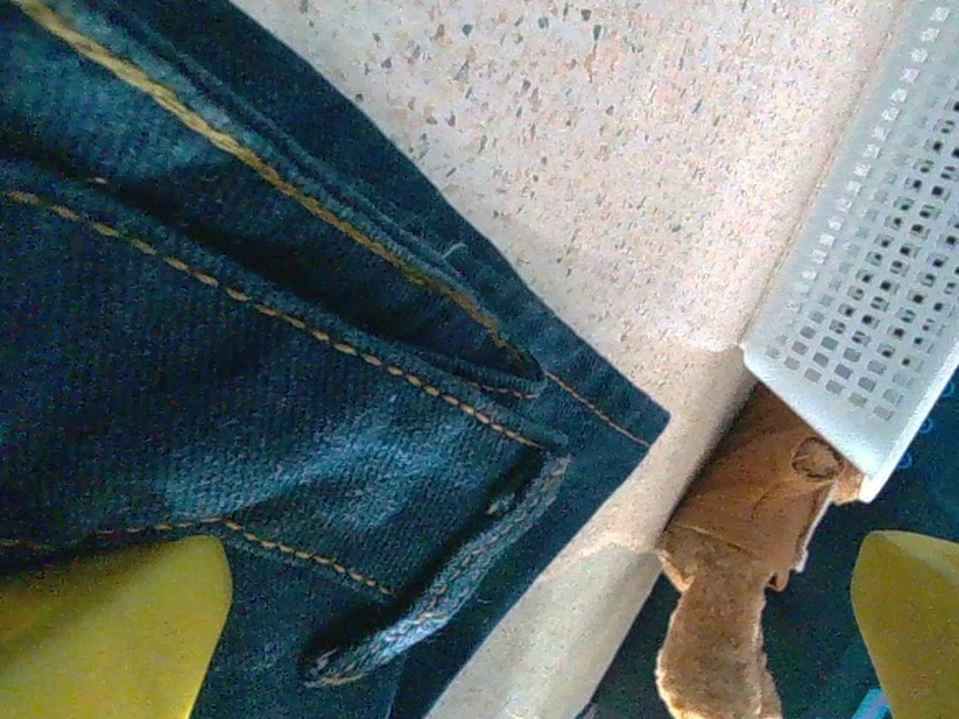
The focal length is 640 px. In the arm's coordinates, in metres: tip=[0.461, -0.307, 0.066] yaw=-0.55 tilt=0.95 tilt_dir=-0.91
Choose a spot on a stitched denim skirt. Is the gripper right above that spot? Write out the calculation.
Stitched denim skirt: at (247, 362)
Spot straight below the gripper: (388, 454)
Offset right in the picture: about -0.012 m
Offset up in the picture: about 0.028 m
Picture right, in the arm's axes = (cos(yaw), sin(yaw)) = (cos(-0.55), sin(-0.55)) = (0.853, -0.523)
Picture up, in the arm's axes = (-sin(yaw), cos(yaw)) = (0.523, 0.853)
Move = offset right * picture right + offset up * picture up = -0.012 * (0.853, -0.523) + 0.028 * (0.523, 0.853) = (0.004, 0.030) m
Target = tip + move = (0.461, -0.307) + (0.004, 0.030) = (0.465, -0.277) m
Distance to move = sqrt(0.004^2 + 0.030^2) = 0.030 m
Lined up (within 0.02 m)? 0.030 >= 0.02, so no
